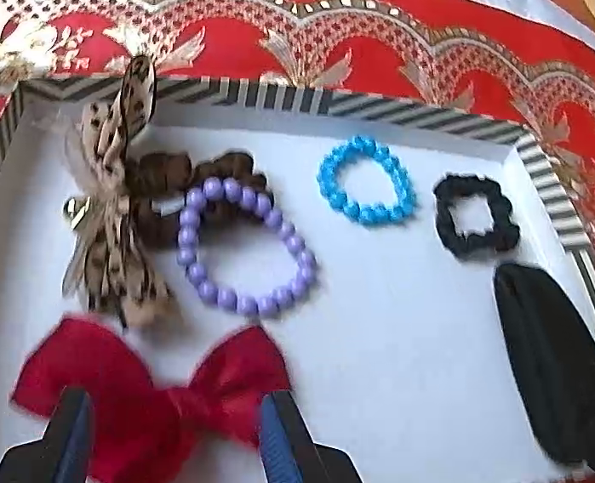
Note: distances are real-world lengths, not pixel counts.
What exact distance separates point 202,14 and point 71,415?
1.075ft

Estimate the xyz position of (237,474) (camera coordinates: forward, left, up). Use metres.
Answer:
(0.191, 0.021, -0.091)

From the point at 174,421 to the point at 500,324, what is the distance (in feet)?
0.58

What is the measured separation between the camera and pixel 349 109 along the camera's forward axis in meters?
0.31

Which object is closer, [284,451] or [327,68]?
[284,451]

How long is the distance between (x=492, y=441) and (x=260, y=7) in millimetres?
323

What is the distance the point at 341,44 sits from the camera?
37.2 cm

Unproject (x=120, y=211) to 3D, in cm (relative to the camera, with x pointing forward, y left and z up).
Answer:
(23.1, 8.0, 1.5)

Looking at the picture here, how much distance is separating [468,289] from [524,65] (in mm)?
262

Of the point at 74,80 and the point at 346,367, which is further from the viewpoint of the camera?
the point at 74,80

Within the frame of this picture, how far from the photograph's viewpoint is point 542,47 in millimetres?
436

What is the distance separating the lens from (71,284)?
0.21 metres

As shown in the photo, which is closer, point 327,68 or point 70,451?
point 70,451

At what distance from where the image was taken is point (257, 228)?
0.879 feet

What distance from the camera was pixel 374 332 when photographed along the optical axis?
247 millimetres

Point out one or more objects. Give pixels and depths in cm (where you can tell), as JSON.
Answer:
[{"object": "black scrunchie", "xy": [477, 227], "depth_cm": 31.0}, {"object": "blue bead bracelet", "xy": [367, 178]}, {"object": "purple bead bracelet", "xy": [249, 259]}, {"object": "leopard-print bow", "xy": [113, 200], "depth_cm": 23.6}, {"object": "red bow", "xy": [155, 405], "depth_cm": 17.4}, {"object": "brown scrunchie", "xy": [171, 184], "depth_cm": 24.9}]

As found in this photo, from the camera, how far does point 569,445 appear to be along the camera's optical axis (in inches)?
8.26

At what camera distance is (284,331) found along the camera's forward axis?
0.23 meters
